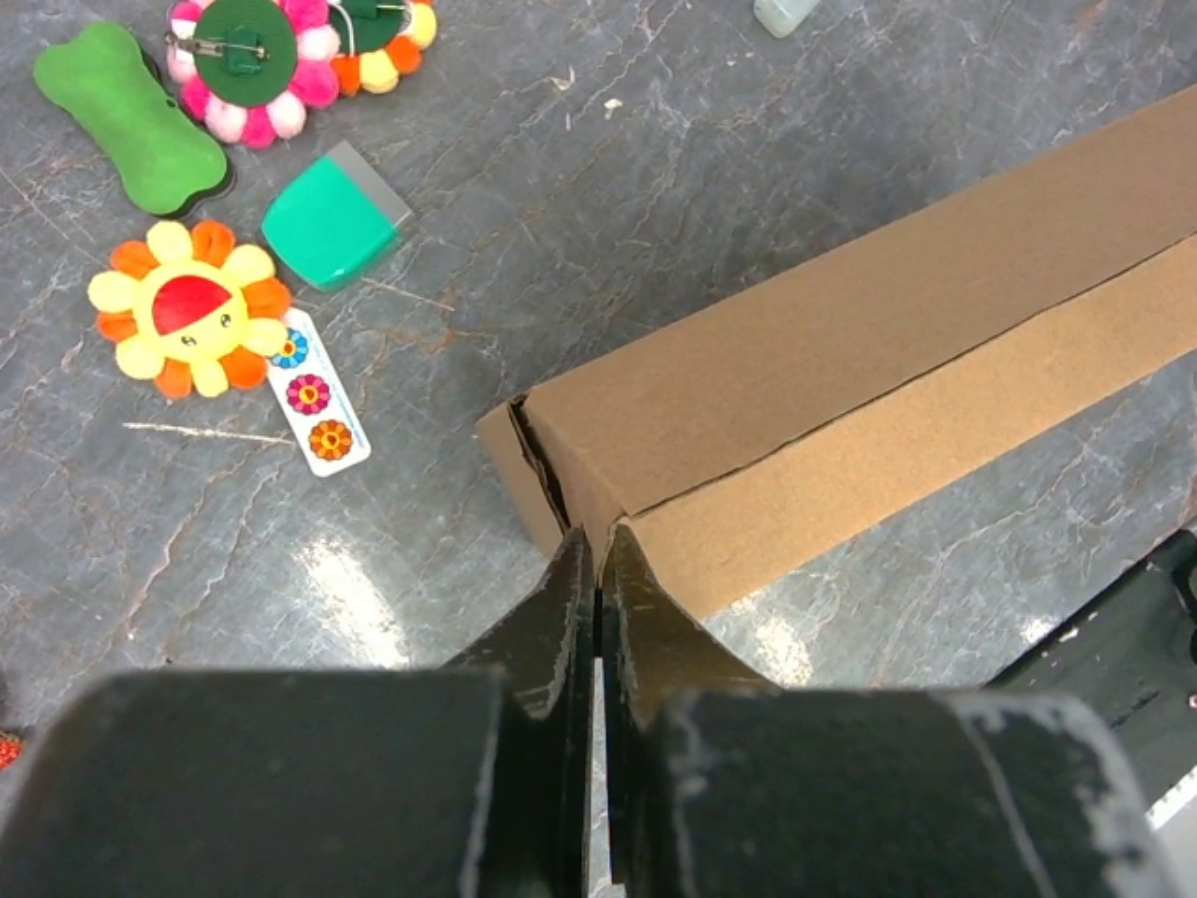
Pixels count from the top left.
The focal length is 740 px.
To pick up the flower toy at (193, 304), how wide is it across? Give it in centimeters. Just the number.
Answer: 6.8
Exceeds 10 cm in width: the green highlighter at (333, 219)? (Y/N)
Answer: N
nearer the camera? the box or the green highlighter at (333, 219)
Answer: box
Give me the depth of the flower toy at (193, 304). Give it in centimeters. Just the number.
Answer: 28.4
